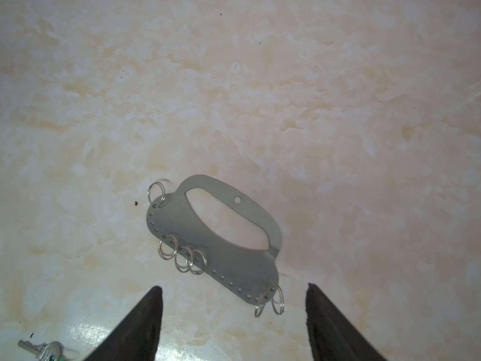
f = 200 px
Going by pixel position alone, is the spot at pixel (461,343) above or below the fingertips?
below
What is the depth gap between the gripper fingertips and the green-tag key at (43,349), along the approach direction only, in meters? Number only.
0.040
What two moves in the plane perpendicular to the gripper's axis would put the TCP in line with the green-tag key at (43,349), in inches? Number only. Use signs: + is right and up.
[-6.8, -4.9]
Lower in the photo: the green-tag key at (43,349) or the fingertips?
the green-tag key at (43,349)
